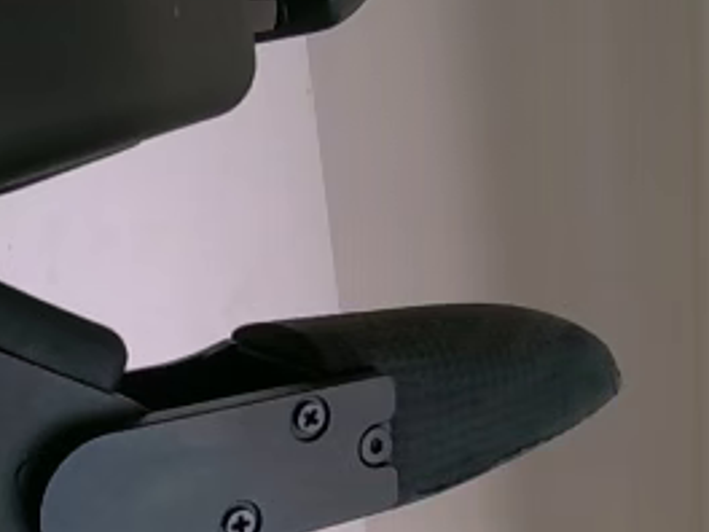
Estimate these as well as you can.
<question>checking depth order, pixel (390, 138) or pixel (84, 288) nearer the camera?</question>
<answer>Pixel (84, 288).</answer>
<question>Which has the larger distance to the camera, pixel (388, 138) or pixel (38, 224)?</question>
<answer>Pixel (388, 138).</answer>
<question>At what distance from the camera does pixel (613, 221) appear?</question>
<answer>376 millimetres.</answer>
